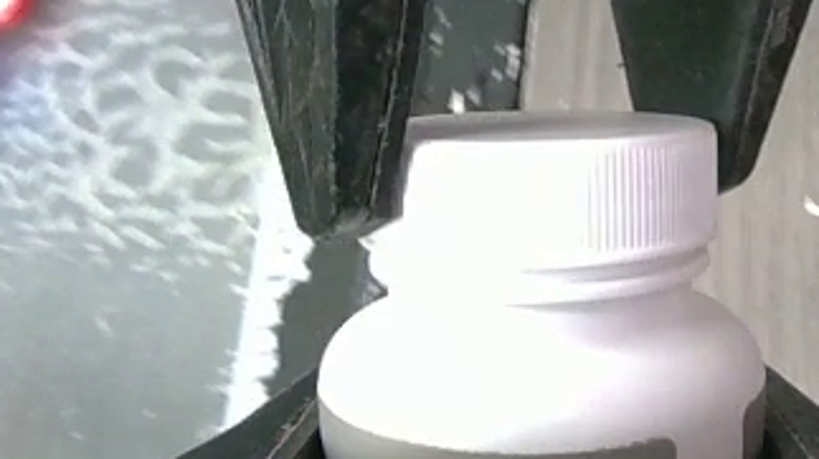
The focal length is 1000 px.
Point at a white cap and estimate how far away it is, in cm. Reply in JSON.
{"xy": [510, 188], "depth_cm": 9.3}
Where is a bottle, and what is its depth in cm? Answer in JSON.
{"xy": [543, 409], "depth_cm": 9.2}
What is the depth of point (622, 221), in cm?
9.5
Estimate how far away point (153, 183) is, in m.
0.487
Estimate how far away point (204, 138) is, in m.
0.478
